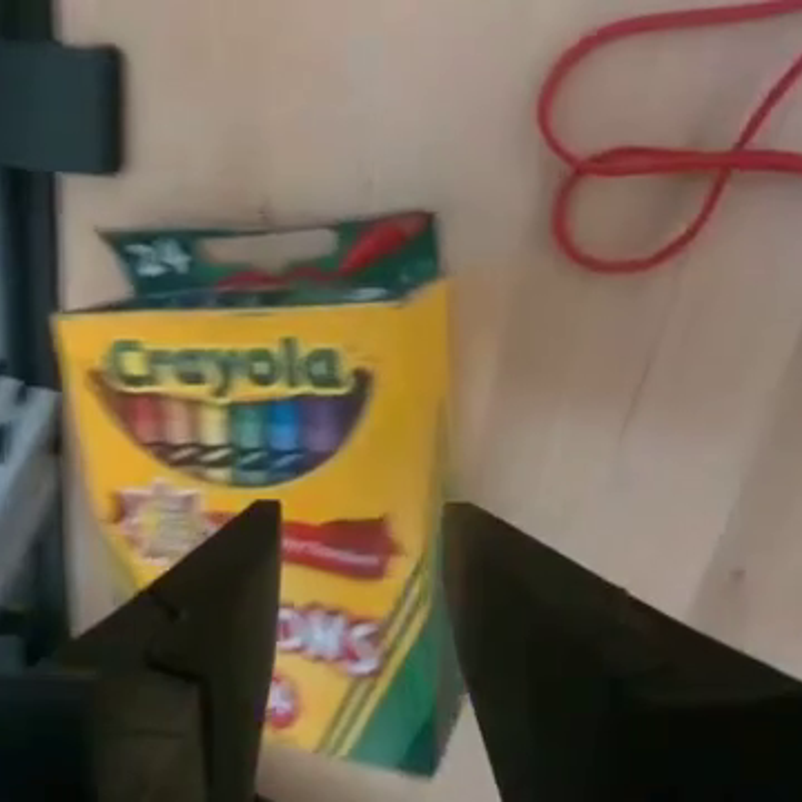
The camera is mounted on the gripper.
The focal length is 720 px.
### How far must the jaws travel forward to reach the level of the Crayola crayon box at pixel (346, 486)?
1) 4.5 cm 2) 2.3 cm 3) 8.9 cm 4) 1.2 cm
2

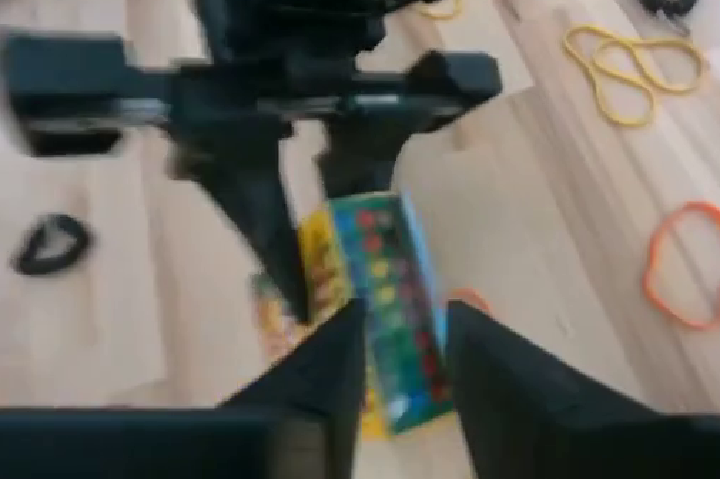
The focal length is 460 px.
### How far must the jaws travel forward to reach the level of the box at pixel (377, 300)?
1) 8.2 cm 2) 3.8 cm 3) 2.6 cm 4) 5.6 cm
3

